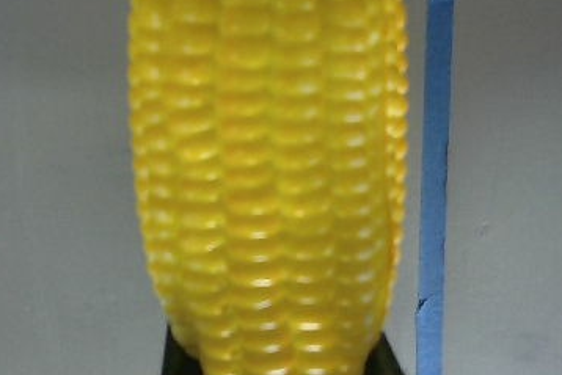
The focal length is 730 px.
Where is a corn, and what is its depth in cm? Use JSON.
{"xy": [269, 38], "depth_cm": 11.8}
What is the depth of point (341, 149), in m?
0.122
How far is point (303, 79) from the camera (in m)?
0.118
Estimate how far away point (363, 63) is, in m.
0.121
